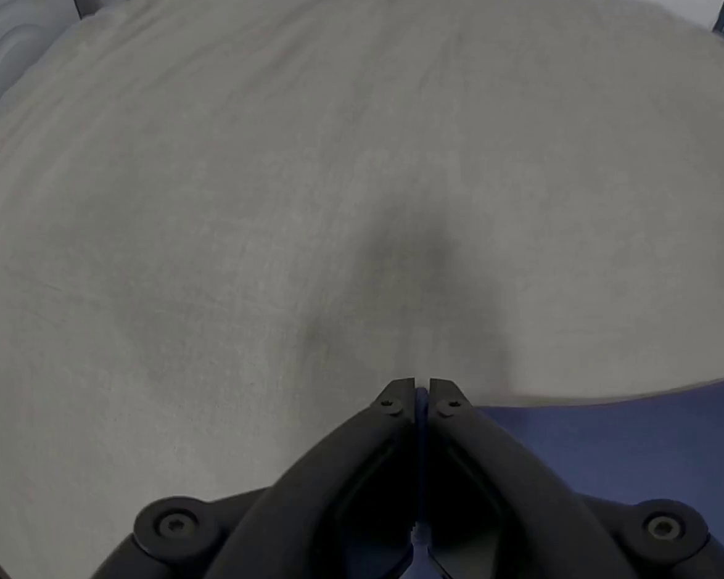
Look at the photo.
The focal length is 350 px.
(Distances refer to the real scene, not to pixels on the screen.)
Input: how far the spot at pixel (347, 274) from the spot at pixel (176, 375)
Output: 0.10 m
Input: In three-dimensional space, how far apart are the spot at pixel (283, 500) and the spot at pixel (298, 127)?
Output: 0.22 m
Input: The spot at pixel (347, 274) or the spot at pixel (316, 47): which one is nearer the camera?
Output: the spot at pixel (347, 274)
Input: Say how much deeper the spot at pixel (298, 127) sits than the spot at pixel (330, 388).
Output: 0.07 m
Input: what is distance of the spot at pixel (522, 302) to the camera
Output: 0.16 m
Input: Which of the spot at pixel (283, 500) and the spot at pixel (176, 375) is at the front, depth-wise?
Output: the spot at pixel (283, 500)
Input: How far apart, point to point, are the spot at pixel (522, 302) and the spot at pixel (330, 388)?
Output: 0.10 m
